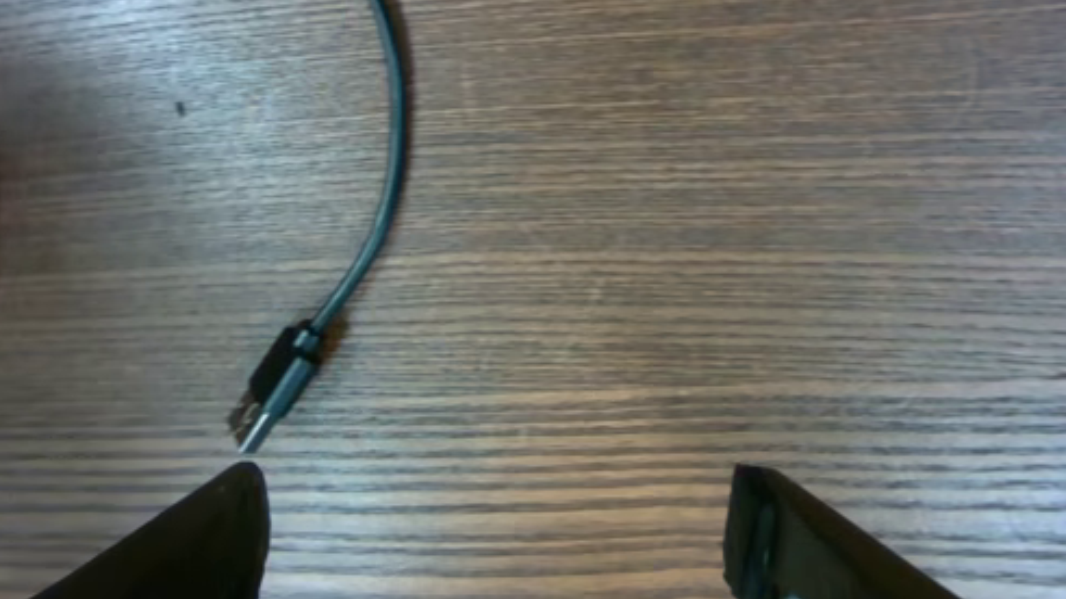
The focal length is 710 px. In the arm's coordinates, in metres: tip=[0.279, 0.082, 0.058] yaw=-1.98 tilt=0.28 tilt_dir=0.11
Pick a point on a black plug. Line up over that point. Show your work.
Black plug: at (289, 363)
Spot straight below the gripper: (552, 337)
Gap right in the picture ≈ -0.063 m
Gap up in the picture ≈ -0.009 m
Picture right, in the arm's axes = (cos(yaw), sin(yaw)) = (cos(-1.98), sin(-1.98)) = (-0.398, -0.917)
Picture up, in the arm's axes = (-sin(yaw), cos(yaw)) = (0.917, -0.398)
Move = gap right * picture right + gap up * picture up = -0.063 * (-0.398, -0.917) + (-0.009) * (0.917, -0.398) = (0.017, 0.061) m
Goal = tip + move = (0.279, 0.082) + (0.017, 0.061) = (0.296, 0.143) m
Length of the move = sqrt(0.017^2 + 0.061^2) = 0.063 m
Lined up already (within 0.02 m)? 0.063 >= 0.02, so no
